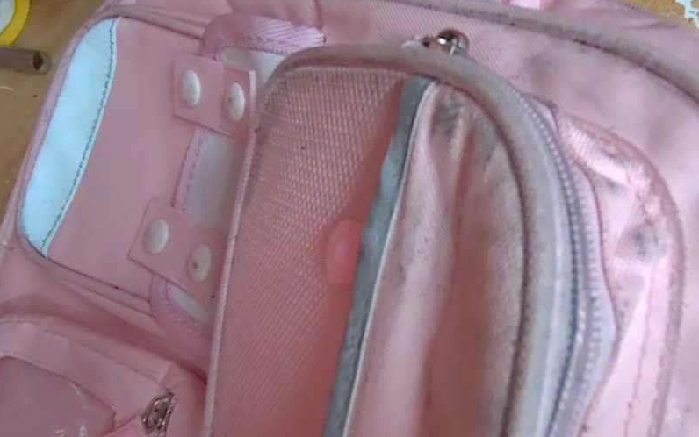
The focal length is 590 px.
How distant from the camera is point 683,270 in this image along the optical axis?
94mm

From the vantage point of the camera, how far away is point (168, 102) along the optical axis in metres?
0.281

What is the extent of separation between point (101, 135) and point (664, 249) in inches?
10.52

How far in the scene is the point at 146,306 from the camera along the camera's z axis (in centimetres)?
27.1

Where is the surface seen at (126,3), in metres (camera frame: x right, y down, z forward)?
(-0.095, -0.090, 0.304)

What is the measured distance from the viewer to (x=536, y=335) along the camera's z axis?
0.288ft

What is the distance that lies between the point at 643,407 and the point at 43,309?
0.283 metres

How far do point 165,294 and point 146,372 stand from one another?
0.106 ft

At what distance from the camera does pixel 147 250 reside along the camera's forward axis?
27.2cm

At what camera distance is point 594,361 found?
9.2cm

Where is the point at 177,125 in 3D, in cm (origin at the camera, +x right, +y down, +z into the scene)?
(-6.7, -3.6, 27.5)

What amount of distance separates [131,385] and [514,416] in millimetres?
219

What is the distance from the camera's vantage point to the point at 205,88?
0.262m

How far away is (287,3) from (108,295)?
141 millimetres

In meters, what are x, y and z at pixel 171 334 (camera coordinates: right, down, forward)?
(-0.068, 0.045, 0.262)

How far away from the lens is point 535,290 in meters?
0.090

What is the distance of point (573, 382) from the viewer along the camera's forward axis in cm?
8.9
